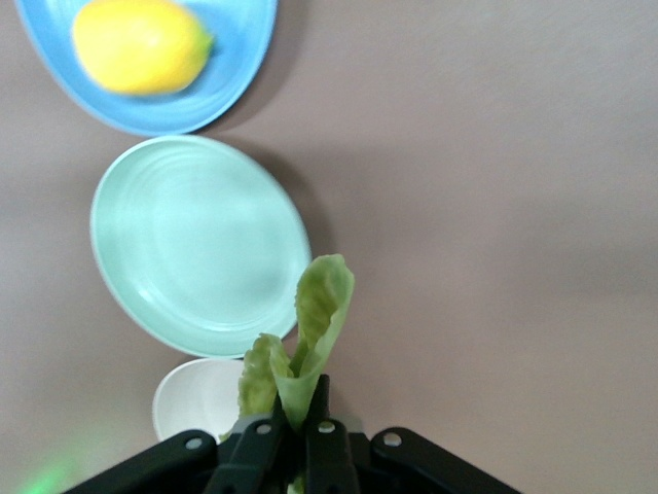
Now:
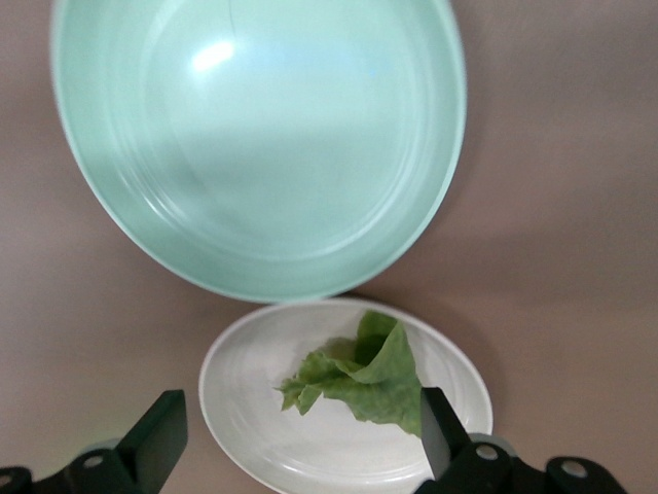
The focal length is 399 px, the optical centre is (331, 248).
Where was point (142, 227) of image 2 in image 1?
[131, 299]
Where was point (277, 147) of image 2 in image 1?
[216, 265]
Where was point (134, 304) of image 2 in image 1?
[123, 339]
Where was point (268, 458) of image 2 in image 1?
hidden
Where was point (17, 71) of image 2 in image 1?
[74, 195]
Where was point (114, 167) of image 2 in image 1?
[120, 263]
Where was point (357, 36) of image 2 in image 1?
[261, 217]
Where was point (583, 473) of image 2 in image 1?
on the gripper
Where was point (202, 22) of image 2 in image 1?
[179, 194]
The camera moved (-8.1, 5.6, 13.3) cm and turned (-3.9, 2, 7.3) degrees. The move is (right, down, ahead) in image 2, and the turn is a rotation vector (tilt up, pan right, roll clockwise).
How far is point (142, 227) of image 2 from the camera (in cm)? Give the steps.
In image 1: (131, 299)
Lens distortion: small
With the camera's turn undone = (131, 299) rotated by (3.9, -2, -7.3) degrees = (122, 298)
Shift in y = 298 - 227 = 71 px
Pixels from centre = 298 - 248 = 50 px
Depth = (focal length * move down - pixels from centre * move ahead) / shift = (399 * 5.6 - 50 * 13.3) / 71 = (2234.4 - 665) / 71 = 1569.4 / 71 = 22.1 cm
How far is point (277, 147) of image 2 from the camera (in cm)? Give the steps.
In image 1: (216, 265)
Lens distortion: small
With the camera's turn undone = (216, 265) rotated by (3.9, -2, -7.3) degrees = (202, 253)
Shift in y = 253 - 147 = 106 px
Pixels from centre = 253 - 248 = 5 px
Depth = (focal length * move down - pixels from centre * move ahead) / shift = (399 * 5.6 - 5 * 13.3) / 106 = (2234.4 - 66.5) / 106 = 2167.9 / 106 = 20.5 cm
